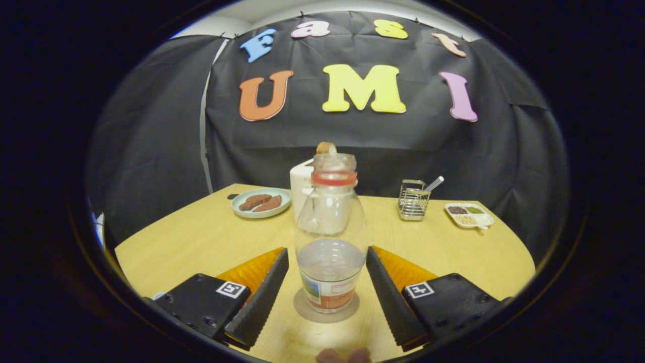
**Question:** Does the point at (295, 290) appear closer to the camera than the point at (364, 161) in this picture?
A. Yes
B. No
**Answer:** A. Yes

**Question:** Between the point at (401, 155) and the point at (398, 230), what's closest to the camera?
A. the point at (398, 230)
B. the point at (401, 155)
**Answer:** A. the point at (398, 230)

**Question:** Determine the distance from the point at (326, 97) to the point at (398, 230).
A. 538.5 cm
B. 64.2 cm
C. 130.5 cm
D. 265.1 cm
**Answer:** B. 64.2 cm

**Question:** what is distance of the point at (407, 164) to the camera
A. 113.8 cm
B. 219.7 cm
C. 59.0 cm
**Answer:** C. 59.0 cm

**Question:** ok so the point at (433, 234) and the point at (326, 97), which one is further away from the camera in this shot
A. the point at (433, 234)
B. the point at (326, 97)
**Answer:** B. the point at (326, 97)

